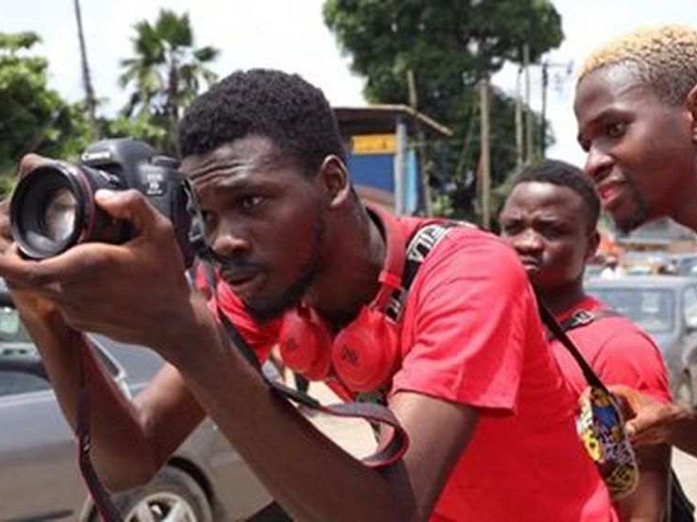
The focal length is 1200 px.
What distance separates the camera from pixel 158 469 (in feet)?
6.58

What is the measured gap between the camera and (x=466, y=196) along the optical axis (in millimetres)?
38643

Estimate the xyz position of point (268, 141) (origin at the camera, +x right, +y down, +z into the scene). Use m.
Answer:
(-0.12, -0.18, 1.76)

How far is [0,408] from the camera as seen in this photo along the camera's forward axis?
4.78 m

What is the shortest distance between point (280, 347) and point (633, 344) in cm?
120

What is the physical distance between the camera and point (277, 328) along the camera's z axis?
2149 mm

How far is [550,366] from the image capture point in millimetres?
1939

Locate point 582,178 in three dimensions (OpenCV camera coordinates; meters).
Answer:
(0.71, -0.25, 3.62)

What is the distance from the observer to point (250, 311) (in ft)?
6.42

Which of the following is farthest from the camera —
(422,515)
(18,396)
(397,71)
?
(397,71)

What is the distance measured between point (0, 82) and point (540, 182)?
19.3 m

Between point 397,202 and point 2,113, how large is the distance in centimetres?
809

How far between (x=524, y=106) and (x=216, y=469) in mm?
35518

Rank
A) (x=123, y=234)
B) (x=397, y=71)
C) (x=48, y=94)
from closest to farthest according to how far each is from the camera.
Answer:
(x=123, y=234) → (x=48, y=94) → (x=397, y=71)

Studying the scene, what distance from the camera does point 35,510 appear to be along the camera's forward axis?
4629 millimetres

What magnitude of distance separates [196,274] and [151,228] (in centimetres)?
32

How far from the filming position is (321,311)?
2065 mm

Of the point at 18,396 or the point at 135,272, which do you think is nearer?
the point at 135,272

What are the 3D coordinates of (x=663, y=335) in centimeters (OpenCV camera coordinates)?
(255, 60, 966)

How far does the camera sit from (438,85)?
35772mm

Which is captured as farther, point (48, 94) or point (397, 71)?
point (397, 71)

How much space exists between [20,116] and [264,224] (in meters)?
21.1
